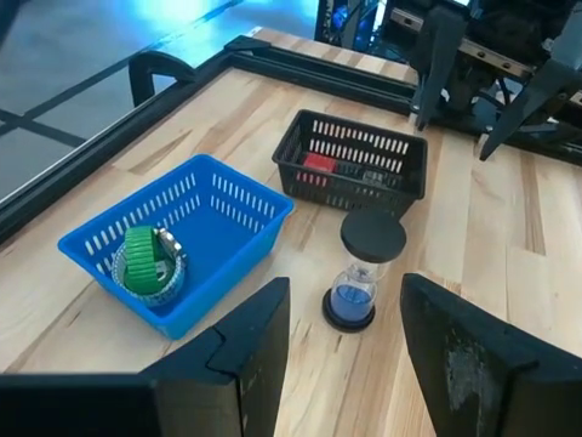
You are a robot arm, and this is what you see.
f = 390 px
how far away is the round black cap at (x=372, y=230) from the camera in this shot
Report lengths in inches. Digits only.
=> 10.8
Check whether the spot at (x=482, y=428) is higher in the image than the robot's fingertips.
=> no
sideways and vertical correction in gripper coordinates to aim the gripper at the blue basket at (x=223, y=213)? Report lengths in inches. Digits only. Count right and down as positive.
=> (-4.0, 2.8)
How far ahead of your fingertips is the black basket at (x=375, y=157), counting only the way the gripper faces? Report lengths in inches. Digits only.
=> 14.9
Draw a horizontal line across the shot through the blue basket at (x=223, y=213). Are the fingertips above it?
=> no
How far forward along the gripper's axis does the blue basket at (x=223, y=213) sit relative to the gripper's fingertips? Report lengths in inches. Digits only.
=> 11.0
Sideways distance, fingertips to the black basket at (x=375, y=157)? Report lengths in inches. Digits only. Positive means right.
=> 2.4
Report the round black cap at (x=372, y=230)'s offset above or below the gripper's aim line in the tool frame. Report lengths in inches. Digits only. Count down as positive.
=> 1.7
